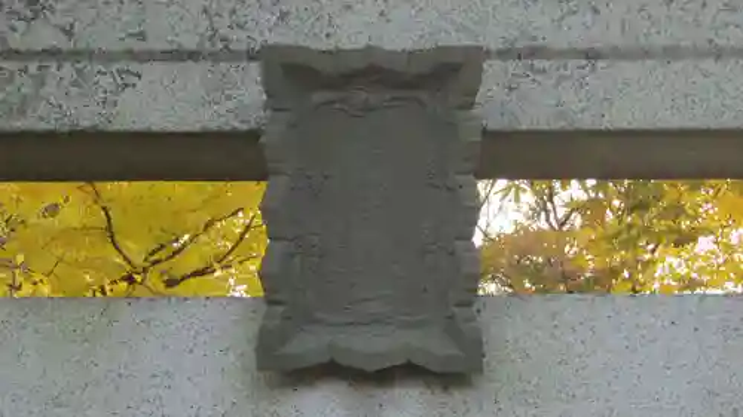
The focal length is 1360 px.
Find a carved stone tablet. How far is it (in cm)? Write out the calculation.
Location: (370, 209)
Edges: (370, 49), (370, 370)
Span in pixels = 370 - 49 = 321 px
Physical span ≈ 63.0 cm
Distance from the camera = focal length * physical span / span in pixels = 1360 * 63.0 / 321 = 266.9 cm
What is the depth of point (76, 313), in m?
2.744
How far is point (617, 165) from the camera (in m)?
2.823
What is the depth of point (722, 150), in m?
2.818
